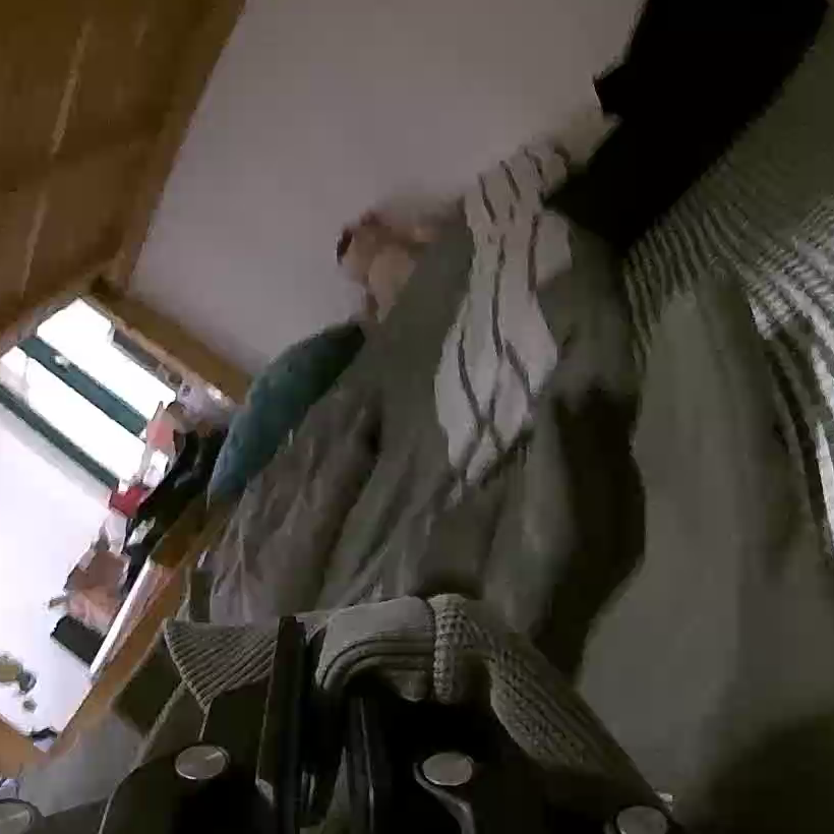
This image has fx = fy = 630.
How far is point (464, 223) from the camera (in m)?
1.033
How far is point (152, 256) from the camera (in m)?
1.621
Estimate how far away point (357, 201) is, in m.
1.298
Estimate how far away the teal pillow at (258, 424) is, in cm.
141.9
